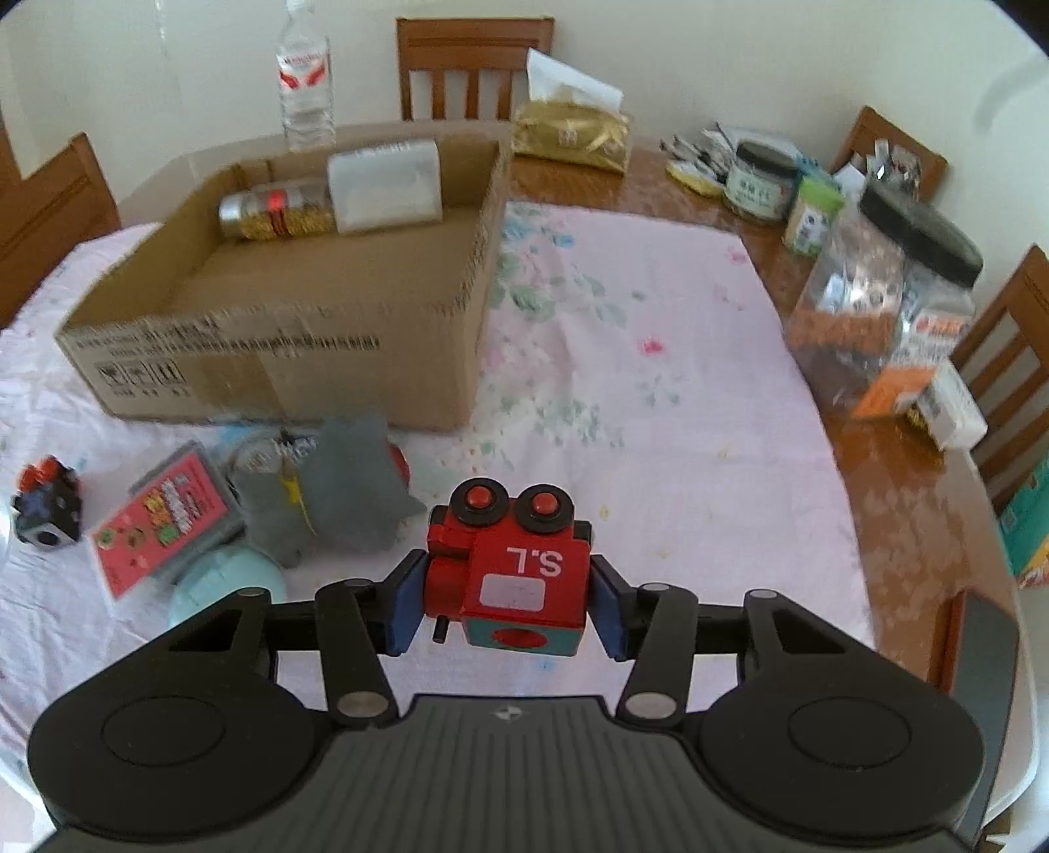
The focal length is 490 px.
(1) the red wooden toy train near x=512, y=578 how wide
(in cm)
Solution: Approximately 4.3 cm.
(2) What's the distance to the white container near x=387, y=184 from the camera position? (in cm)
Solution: Approximately 31.6 cm.
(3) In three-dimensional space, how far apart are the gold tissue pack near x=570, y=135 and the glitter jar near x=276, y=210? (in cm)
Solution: Approximately 32.4 cm.
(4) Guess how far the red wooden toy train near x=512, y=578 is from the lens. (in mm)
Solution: Approximately 123 mm.
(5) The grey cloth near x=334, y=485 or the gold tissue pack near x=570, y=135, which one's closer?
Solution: The grey cloth.
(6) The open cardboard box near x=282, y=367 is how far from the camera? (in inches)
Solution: Approximately 8.2 in.
